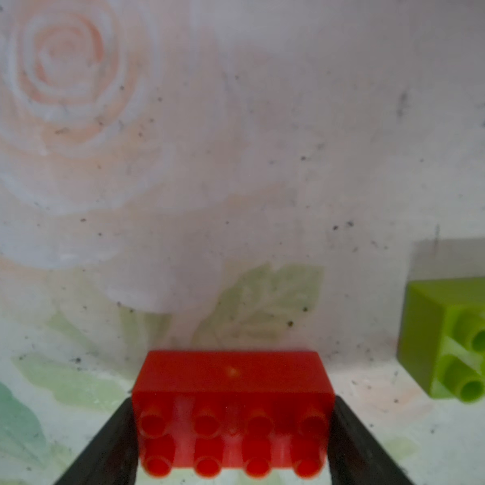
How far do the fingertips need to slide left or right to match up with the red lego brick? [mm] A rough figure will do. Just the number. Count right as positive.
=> -2
